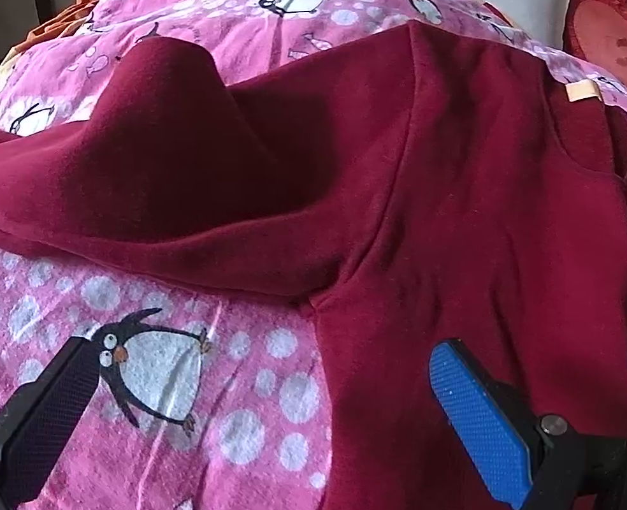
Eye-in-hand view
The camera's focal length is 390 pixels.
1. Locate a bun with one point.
not in frame
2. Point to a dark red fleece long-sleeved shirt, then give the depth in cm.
492,205, 19 centimeters
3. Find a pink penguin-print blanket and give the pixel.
154,441
